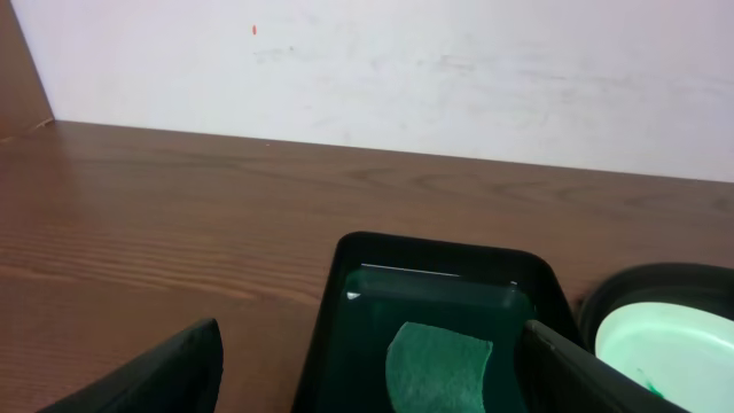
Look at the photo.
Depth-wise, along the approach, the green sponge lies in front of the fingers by 4 inches.
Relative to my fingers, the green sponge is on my right.
